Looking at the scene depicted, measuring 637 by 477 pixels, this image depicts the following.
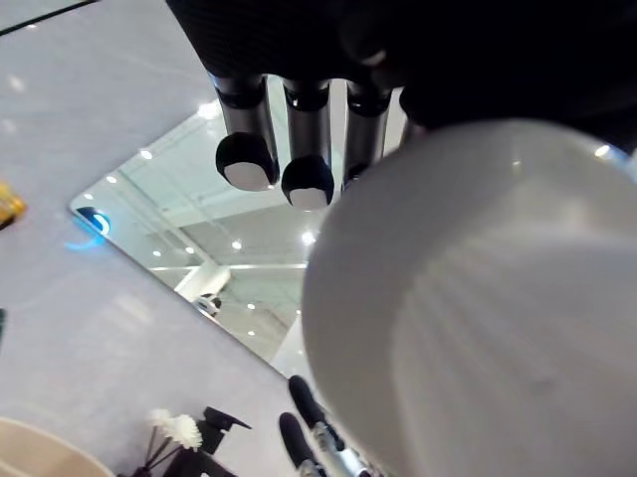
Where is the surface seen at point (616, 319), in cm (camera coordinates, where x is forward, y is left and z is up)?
(6.1, -6.0, -1.5)

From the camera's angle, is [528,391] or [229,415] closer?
[528,391]

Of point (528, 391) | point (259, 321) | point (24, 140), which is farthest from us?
point (259, 321)

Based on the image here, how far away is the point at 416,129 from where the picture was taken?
0.223ft

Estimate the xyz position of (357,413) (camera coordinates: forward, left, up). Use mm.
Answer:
(68, -7, -38)

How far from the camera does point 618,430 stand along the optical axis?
0.194ft

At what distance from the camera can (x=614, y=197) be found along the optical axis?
0.180ft

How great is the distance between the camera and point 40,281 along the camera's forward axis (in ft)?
1.81

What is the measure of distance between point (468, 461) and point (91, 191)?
79.5 cm

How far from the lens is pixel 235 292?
30.94 inches

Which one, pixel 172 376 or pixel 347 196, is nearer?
pixel 347 196

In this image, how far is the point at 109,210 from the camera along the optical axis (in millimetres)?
650

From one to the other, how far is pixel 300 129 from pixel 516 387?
104mm

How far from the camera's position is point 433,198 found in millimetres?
61

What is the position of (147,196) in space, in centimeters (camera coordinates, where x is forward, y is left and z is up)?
(70.8, 42.0, 12.2)

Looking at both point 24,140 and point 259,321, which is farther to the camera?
point 259,321

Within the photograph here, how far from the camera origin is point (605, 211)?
2.17 inches

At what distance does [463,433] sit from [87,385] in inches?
28.95

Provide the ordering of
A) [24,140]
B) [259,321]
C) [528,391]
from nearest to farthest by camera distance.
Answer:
[528,391] < [24,140] < [259,321]

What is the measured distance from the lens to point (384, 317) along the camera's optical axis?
0.06m

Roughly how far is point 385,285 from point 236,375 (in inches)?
31.59

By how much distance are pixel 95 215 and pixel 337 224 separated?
0.75 m

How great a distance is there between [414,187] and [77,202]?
0.77m
